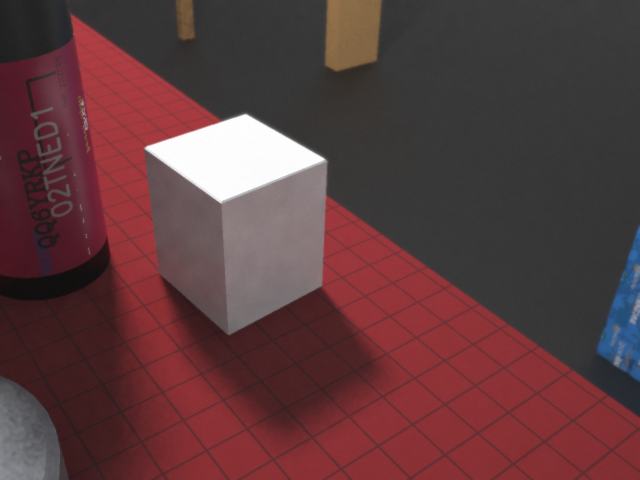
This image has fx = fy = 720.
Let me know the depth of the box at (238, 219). 324 millimeters.
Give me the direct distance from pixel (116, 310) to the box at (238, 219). 94 millimeters.
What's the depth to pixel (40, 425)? 263 millimeters.
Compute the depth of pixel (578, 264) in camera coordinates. 2013 millimeters.
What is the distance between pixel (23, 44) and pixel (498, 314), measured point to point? 1649 millimeters.
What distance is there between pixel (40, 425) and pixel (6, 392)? 24 millimeters.
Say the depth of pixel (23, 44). 304 millimeters.
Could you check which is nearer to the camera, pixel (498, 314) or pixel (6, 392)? Pixel (6, 392).
